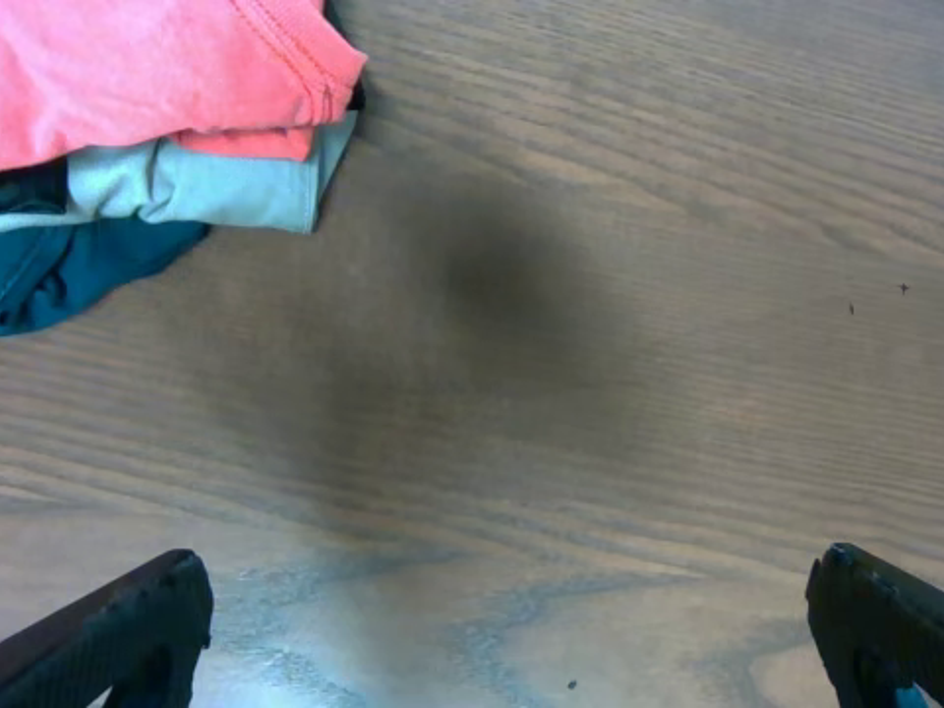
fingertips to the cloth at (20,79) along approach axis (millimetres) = 153
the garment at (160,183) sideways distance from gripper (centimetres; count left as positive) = 13.8
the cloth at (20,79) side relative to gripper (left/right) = left
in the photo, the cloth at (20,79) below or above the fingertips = above
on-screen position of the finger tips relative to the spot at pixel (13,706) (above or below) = above
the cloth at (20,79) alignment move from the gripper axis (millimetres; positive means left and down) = [160, -62]
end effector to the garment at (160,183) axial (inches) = 7.1
